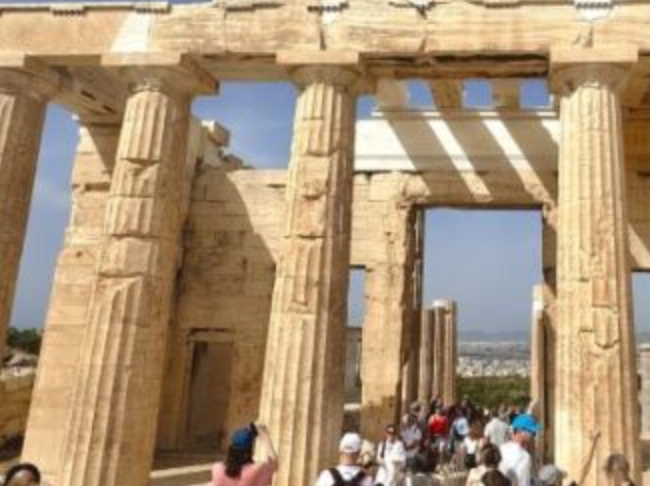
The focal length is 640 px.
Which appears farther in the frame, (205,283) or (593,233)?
(205,283)

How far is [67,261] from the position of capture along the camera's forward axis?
15.1 meters

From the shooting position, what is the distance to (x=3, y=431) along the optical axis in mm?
16760

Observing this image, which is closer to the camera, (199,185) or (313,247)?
(313,247)

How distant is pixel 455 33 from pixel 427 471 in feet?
24.2

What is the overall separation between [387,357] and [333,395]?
3886 millimetres

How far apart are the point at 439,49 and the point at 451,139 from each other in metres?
3.84

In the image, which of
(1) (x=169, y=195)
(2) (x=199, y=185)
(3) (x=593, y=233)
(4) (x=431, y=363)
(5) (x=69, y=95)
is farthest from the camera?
(4) (x=431, y=363)

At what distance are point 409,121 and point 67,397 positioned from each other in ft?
28.3

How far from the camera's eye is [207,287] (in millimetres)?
15648

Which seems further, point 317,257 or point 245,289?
point 245,289

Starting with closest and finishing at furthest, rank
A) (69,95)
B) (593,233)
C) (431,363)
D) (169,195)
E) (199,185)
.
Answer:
(593,233)
(169,195)
(69,95)
(199,185)
(431,363)

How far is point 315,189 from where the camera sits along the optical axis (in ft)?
34.3

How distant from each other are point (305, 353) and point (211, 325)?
5.87m

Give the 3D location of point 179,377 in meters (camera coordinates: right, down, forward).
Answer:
(-3.17, 3.06, 16.57)

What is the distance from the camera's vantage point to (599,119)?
30.6ft

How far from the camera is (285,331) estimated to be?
10.1 m

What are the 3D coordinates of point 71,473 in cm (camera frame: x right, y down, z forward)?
(-346, 326, 1069)

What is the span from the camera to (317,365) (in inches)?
393

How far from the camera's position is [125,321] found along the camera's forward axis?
11124 millimetres

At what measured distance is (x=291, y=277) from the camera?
1029 cm

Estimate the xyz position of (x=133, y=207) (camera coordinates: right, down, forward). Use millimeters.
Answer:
(-2938, -642, 11428)

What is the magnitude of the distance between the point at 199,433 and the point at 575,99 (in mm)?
13622
